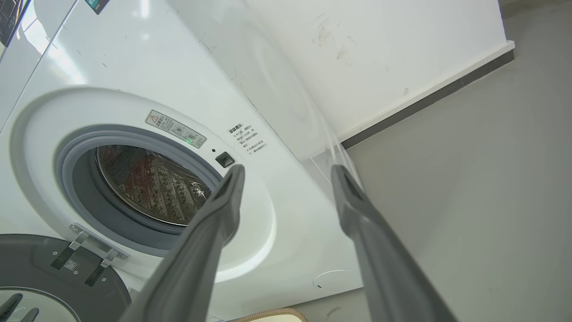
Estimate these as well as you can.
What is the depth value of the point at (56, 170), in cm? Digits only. 37.2
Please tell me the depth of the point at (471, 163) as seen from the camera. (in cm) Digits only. 60.2
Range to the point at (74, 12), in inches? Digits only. 8.8
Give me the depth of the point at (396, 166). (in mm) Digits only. 761
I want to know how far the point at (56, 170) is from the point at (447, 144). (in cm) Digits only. 97.2
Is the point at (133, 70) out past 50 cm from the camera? No
